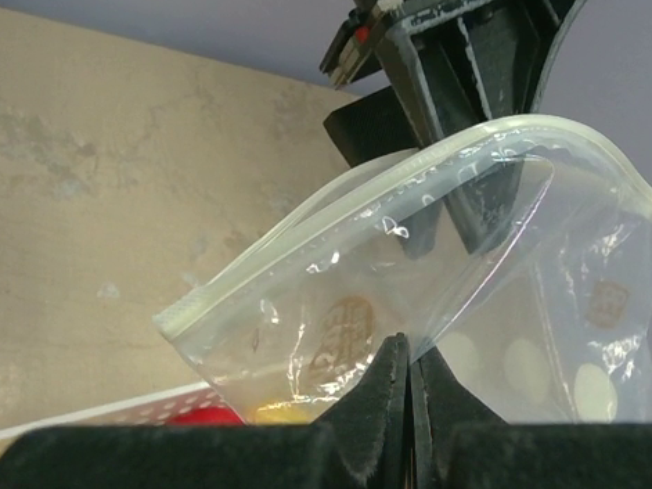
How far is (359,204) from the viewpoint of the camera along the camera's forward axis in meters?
0.156

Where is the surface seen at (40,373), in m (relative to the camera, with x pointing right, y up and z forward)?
(-0.206, -0.094, 0.477)

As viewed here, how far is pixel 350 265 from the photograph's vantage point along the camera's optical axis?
6.61 inches

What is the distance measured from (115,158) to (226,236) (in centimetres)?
13.0

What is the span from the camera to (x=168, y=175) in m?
0.635

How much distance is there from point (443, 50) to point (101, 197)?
0.451m

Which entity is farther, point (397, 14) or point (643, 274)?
point (643, 274)

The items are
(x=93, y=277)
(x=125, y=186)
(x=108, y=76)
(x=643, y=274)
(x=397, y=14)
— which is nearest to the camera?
(x=397, y=14)

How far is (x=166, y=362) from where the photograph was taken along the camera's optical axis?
52.0 centimetres

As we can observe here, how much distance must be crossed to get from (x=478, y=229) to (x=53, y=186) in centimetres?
47.8

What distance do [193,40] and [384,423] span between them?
77.4 cm

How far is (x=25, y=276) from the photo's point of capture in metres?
0.515

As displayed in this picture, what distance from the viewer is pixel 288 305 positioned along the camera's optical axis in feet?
0.540

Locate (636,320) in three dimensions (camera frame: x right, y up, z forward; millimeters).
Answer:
(126, -31, 230)

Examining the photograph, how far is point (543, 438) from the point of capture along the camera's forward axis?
32 millimetres

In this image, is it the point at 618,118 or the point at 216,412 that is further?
the point at 618,118

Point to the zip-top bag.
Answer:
(483, 287)

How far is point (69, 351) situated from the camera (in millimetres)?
494
